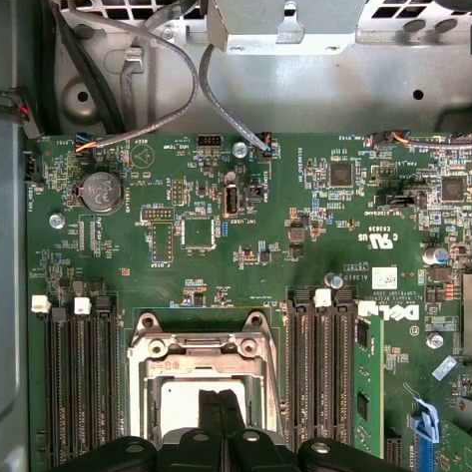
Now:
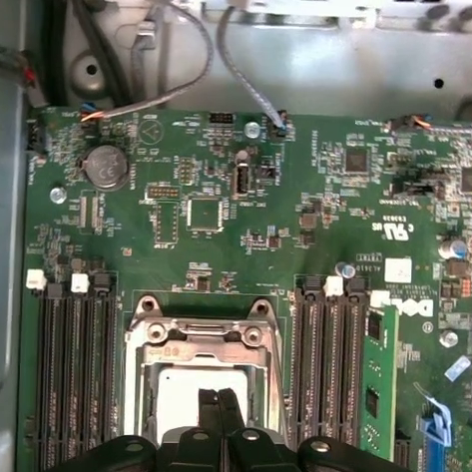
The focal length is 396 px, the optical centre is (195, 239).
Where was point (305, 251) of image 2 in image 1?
[295, 264]
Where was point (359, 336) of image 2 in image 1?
[349, 343]
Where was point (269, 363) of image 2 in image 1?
[265, 372]
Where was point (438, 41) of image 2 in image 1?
[416, 54]
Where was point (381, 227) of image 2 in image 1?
[367, 237]
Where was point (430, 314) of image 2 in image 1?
[416, 318]
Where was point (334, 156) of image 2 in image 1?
[319, 171]
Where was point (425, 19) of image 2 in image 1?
[403, 32]
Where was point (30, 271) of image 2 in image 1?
[34, 298]
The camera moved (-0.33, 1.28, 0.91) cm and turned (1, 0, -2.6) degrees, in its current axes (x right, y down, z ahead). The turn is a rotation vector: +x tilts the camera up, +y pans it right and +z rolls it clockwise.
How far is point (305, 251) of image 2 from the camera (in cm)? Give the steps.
In image 1: (295, 264)
Lens distortion: small
Corrected for the turn = (295, 264) rotated by (-1, 0, 2.6) degrees = (294, 275)
Parallax in y = 275 - 251 = 24 px
Pixels from centre = 275 - 239 = 36 px
Depth = (focal length * move down - pixels from centre * move ahead) / parallax = (396 * 1.28 - 36 * 0.91) / 24 = (506.88 - 32.76) / 24 = 474.12 / 24 = 19.8 cm
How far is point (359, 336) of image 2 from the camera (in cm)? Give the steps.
In image 1: (349, 343)
Lens distortion: small
Corrected for the turn = (349, 343) rotated by (-1, 0, 2.6) degrees = (345, 357)
Parallax in y = 357 - 336 = 21 px
Pixels from centre = 357 - 239 = 118 px
Depth = (focal length * move down - pixels from centre * move ahead) / parallax = (396 * 1.28 - 118 * 0.91) / 21 = (506.88 - 107.38) / 21 = 399.5 / 21 = 19.0 cm
